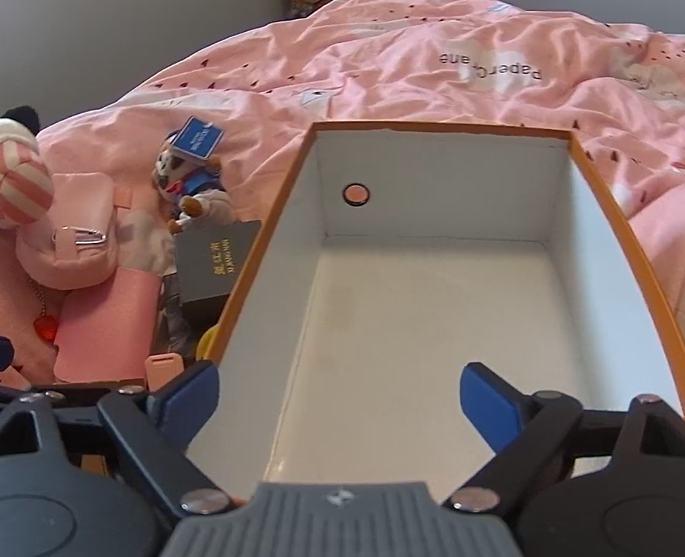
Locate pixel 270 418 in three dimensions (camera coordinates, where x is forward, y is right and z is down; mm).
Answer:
(277, -45, 88)

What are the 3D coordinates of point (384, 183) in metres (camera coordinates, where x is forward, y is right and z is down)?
(0.393, 0.036, -0.082)

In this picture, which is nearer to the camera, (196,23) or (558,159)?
(558,159)

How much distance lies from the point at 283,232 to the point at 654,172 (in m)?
0.448

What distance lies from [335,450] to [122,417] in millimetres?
224

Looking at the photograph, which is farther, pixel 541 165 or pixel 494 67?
pixel 494 67

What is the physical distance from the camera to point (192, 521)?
0.052 meters

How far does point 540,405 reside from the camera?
0.299 feet

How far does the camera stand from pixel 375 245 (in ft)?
1.375

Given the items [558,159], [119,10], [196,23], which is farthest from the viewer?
[196,23]

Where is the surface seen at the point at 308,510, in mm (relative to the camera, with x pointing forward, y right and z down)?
(55, -4, 31)

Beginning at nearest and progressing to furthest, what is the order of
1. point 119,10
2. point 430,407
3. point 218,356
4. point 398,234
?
point 218,356 < point 430,407 < point 398,234 < point 119,10

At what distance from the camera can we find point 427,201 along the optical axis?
0.397 m

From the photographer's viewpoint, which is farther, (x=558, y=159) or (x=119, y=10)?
(x=119, y=10)

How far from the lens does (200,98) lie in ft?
1.821

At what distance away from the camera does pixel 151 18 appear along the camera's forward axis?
1.498 meters

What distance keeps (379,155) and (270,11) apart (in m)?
2.163

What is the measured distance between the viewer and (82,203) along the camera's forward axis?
13.21 inches

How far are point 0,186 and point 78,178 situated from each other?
11.8 centimetres

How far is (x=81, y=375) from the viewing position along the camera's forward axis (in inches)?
11.31

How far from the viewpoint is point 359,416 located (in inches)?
11.80

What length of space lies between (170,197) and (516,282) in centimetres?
33.1

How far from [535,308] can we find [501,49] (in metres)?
0.519
